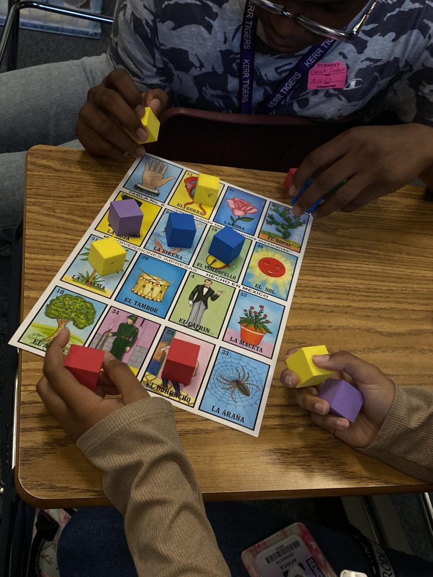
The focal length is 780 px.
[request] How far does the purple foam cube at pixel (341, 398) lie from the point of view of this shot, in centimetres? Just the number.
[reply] 58.2
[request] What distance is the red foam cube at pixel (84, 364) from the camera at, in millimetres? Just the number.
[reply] 546
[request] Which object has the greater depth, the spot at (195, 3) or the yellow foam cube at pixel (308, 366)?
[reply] spot at (195, 3)
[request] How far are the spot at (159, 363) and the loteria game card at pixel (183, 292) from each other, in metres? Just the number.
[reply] 0.072
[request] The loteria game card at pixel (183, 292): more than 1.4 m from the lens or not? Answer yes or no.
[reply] No.
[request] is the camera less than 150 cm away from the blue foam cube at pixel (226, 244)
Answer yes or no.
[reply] Yes.
